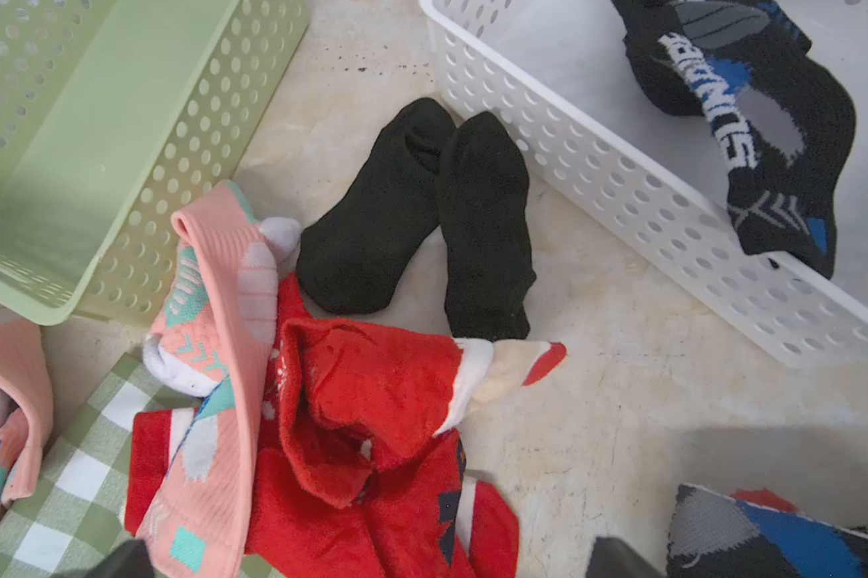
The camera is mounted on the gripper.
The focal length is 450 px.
| sideways move to the green basket at 76,145 (centimeters) | left by 25 |
| tool tip to the green basket at 76,145 along axis (centimeters) | 32 |
